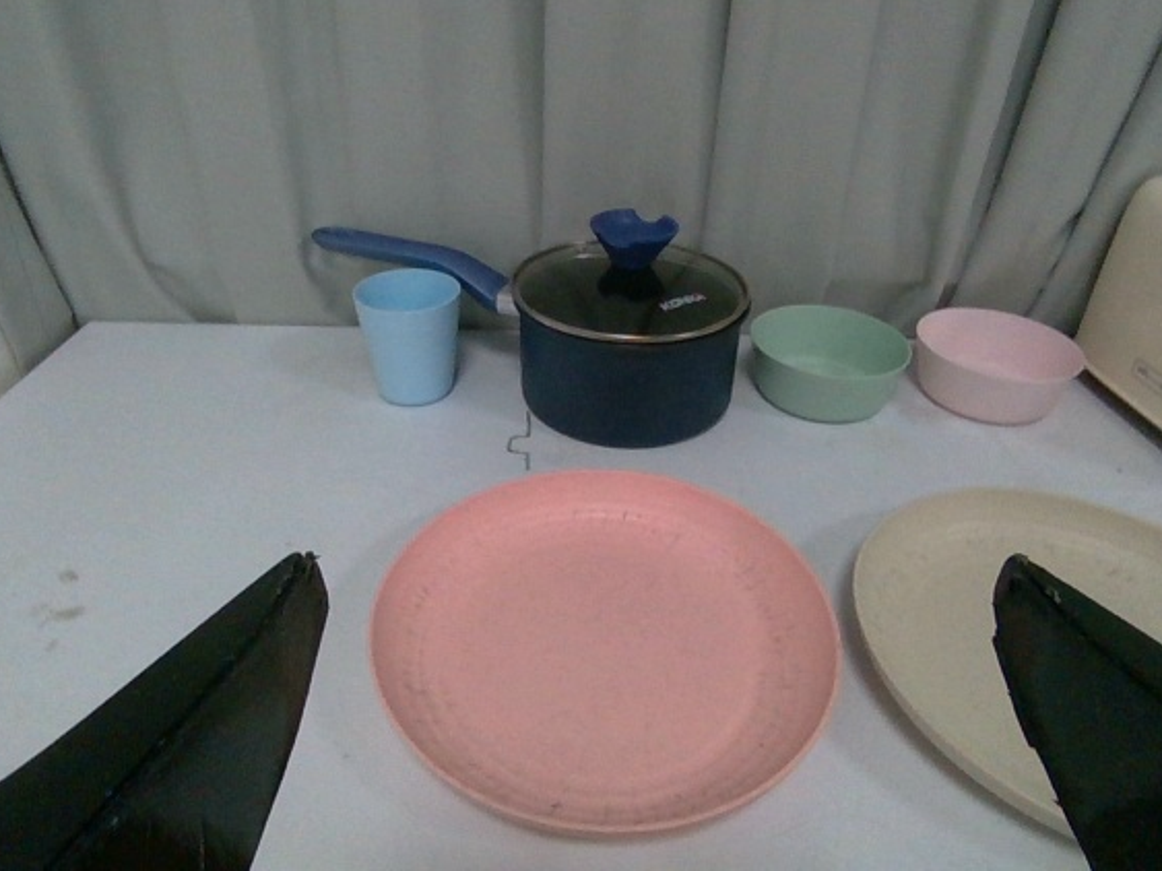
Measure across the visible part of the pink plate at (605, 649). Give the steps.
Physical size ≈ 21.9 cm
Edges: (372, 653), (838, 653)
Size in the image = 838 − 372 = 466 px
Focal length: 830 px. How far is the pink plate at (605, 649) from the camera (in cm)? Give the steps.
Depth = focal length × physical size / size in the image = 830 × 21.9 / 466 = 39.0 cm
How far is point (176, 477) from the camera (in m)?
0.544
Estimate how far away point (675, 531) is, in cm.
48.9
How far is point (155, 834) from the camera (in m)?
0.068
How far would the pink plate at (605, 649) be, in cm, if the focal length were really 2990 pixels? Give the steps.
Depth = focal length × physical size / size in the image = 2990 × 21.9 / 466 = 140.5 cm
